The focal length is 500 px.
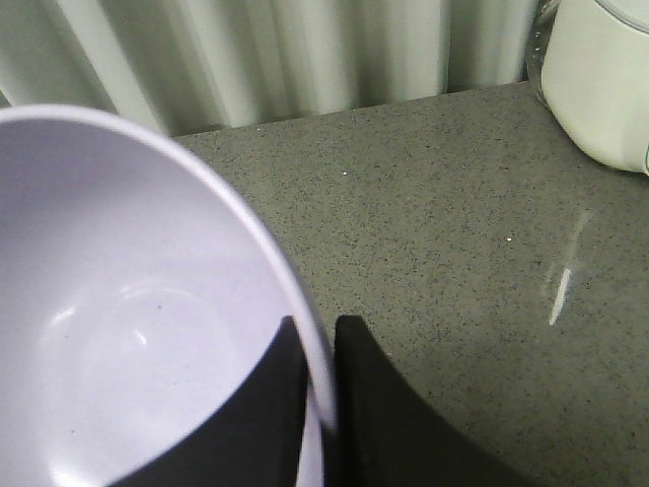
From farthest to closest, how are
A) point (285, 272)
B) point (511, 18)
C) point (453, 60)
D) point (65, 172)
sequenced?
point (453, 60) → point (511, 18) → point (65, 172) → point (285, 272)

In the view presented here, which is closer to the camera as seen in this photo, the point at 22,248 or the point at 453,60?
the point at 22,248

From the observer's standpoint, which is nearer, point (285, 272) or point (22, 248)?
point (285, 272)

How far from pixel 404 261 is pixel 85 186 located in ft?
1.27

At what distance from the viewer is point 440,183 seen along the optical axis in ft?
1.85

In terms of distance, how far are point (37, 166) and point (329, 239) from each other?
40.3cm

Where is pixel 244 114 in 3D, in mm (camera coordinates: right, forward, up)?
(-105, 672, 152)

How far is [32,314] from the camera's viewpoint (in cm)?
16.8

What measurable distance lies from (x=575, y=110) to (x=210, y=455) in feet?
1.81

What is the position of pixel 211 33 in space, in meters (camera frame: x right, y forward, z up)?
(-0.128, 0.579, 0.222)

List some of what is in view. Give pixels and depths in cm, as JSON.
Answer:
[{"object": "white rounded container", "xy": [597, 81], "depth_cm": 47.4}, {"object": "bowl", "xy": [122, 336], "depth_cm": 16.8}]

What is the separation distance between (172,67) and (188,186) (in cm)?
55.6

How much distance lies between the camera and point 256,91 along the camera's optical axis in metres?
0.66

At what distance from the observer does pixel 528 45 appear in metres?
0.62

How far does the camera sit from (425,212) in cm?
53.9

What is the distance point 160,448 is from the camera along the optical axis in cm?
16.0

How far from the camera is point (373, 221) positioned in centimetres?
54.2

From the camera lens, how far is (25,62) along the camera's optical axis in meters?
0.61
